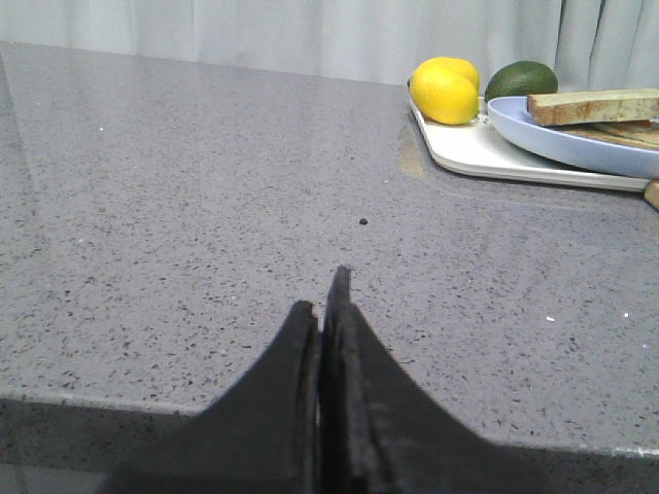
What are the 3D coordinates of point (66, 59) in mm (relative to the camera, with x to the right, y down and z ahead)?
(-357, -224, 689)

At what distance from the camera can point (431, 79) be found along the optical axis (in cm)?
54.8

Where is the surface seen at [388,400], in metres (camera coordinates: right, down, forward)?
(0.009, 0.026, 0.076)

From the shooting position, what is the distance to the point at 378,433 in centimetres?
6.7

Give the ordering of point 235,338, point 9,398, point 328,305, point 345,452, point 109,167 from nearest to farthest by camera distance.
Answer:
point 345,452
point 328,305
point 9,398
point 235,338
point 109,167

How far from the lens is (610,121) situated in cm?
47.8

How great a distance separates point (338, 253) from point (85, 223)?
0.150 meters

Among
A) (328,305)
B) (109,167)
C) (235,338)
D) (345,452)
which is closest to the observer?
(345,452)

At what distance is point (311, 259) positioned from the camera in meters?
0.287

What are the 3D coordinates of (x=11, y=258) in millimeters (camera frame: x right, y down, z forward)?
(-163, 18, 260)

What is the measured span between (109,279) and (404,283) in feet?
0.497

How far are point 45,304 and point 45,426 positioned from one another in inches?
2.52

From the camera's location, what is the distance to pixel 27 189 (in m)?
0.332

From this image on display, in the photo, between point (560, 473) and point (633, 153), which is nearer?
point (560, 473)

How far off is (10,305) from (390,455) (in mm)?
224

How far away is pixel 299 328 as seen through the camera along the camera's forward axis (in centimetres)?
10.5

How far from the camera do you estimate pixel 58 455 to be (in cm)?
18.9

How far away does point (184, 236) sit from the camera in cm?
29.7

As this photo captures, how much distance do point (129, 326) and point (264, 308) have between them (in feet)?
0.197

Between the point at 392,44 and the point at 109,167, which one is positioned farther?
the point at 392,44

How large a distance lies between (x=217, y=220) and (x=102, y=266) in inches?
3.00

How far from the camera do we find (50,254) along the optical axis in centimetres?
26.7

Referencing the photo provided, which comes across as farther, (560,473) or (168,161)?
(168,161)
